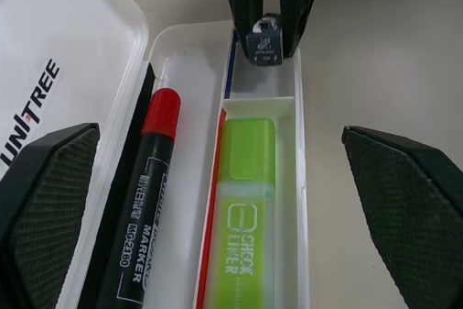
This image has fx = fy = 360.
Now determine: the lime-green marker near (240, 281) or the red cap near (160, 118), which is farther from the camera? the red cap
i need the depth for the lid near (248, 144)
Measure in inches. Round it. 7 inches
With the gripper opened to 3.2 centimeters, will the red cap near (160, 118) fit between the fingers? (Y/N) Y
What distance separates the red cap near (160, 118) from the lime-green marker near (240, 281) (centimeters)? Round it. 8 centimeters
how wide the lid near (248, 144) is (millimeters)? 25 millimeters
